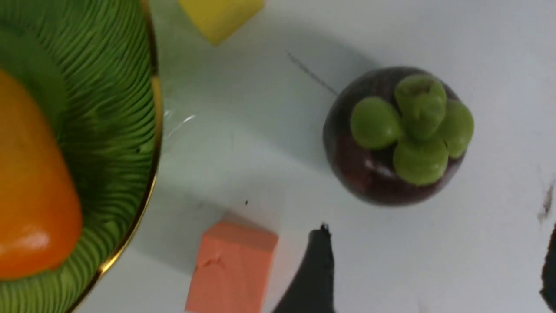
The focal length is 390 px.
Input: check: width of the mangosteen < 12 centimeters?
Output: Yes
